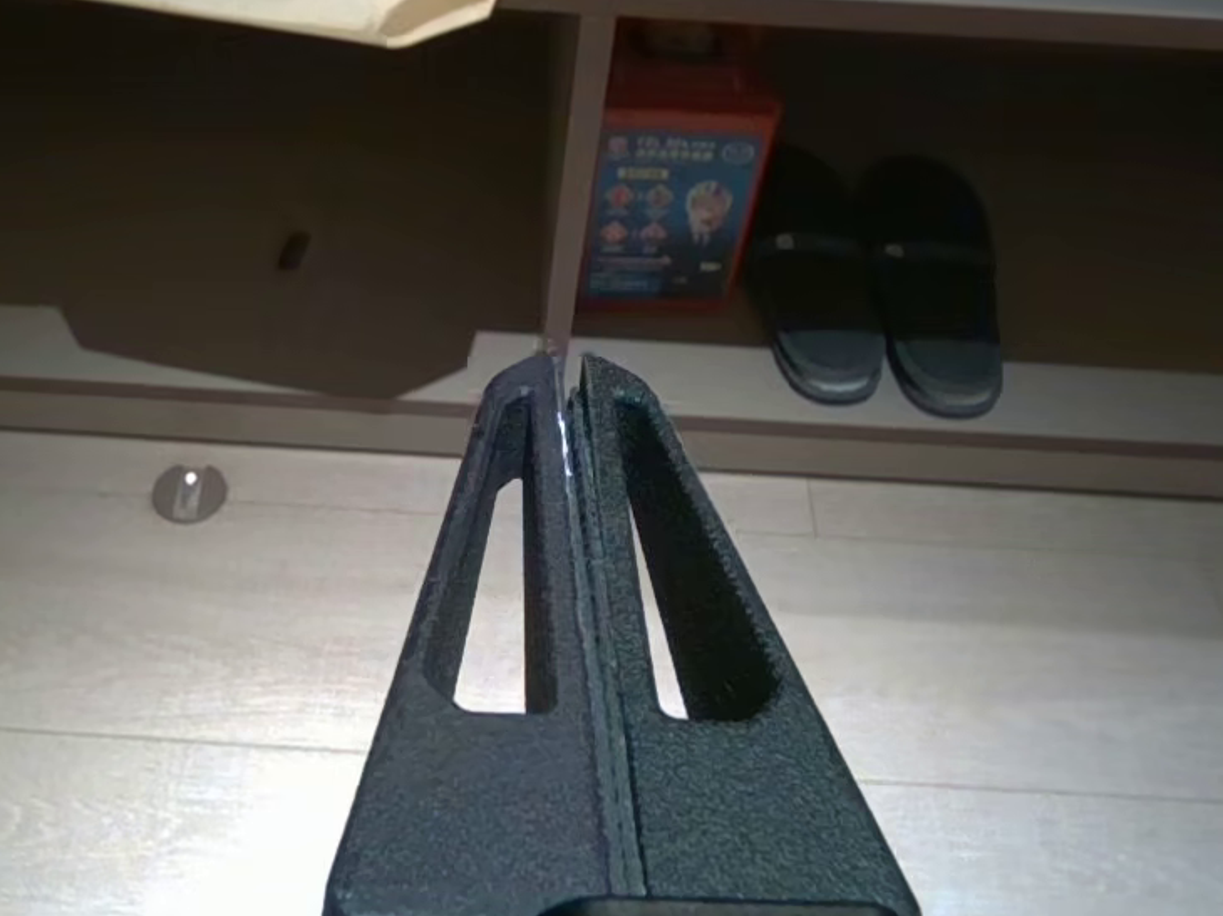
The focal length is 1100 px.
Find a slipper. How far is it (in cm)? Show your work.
Pixel: (806, 267)
Opposite edges: (749, 289), (867, 263)
Apparent size = √((867 - 749)² + (289 - 263)²) = 121 px
True size ≈ 9.9 cm
Depth = focal length × true size / apparent size = 1100 × 9.9 / 121 = 90.0 cm
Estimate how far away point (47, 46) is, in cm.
106.3
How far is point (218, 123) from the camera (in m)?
1.009
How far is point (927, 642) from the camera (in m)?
0.813
